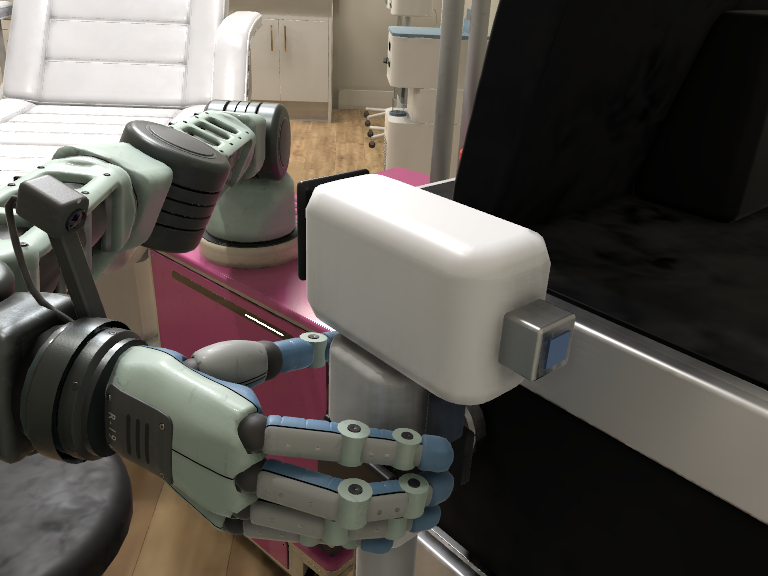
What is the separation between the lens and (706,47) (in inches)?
15.30

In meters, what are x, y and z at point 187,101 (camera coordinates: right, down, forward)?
(-0.596, -0.566, 2.063)

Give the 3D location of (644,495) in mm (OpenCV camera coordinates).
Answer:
(112, 89, 292)

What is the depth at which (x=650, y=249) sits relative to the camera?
36.7 cm

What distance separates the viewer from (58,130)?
1.760m

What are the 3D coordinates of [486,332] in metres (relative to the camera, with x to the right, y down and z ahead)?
(0.037, 0.016, 0.247)

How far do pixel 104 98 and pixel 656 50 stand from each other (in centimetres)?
200.8

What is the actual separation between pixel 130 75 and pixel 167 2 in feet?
0.891

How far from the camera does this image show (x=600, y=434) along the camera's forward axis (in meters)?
0.302

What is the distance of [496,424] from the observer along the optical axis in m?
0.351

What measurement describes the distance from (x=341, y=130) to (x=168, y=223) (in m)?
4.286

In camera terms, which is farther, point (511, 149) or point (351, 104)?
point (351, 104)

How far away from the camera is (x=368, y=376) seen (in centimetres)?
29.4

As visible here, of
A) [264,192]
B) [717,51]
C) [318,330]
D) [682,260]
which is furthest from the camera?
[264,192]

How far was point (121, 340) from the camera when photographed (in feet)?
0.991

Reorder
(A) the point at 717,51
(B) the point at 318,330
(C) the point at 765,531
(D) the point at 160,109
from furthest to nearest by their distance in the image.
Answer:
(D) the point at 160,109 > (B) the point at 318,330 > (A) the point at 717,51 > (C) the point at 765,531

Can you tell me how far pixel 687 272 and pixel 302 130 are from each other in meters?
4.631

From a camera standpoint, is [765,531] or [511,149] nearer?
[765,531]

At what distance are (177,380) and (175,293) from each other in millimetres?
1039

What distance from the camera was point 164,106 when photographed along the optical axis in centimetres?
206.6

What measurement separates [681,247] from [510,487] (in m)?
0.160

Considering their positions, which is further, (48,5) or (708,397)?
(48,5)

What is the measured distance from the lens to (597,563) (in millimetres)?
323
